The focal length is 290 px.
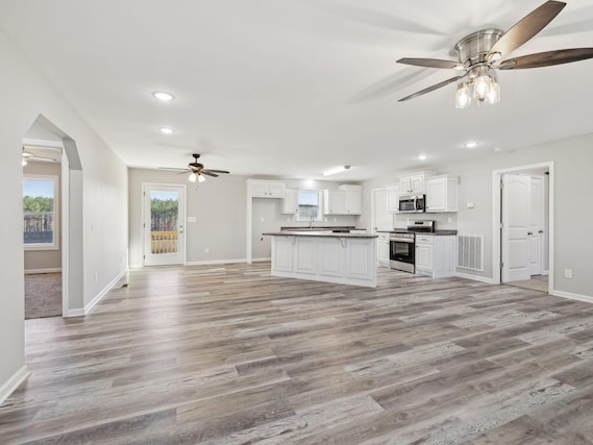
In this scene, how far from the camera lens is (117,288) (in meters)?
5.12

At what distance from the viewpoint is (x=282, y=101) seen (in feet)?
10.1

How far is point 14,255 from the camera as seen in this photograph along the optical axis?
215cm

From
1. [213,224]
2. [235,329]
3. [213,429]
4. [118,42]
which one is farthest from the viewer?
[213,224]

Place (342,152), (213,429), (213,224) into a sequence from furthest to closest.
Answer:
1. (213,224)
2. (342,152)
3. (213,429)

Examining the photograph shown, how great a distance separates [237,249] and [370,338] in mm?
5803

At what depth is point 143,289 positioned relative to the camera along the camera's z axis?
504 centimetres

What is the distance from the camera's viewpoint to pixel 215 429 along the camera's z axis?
1691mm

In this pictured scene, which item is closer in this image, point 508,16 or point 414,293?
point 508,16

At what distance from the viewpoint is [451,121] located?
12.1 feet

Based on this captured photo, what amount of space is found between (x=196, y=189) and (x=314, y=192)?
343 cm

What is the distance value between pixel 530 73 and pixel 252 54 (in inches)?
92.8

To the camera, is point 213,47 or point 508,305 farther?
point 508,305

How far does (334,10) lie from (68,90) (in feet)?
8.78

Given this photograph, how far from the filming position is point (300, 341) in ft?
9.49

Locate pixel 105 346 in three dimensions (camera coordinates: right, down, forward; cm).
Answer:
(-182, 118, 279)

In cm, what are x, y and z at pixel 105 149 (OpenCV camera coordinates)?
(-313, -120, 481)

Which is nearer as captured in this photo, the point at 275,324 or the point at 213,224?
the point at 275,324

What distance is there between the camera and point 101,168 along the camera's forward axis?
4.56 metres

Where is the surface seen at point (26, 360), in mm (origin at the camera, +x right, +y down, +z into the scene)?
(-2331, 1188, 2542)

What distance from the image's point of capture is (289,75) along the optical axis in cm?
252

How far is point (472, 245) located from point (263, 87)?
535 centimetres

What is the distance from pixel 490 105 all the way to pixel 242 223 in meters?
6.41
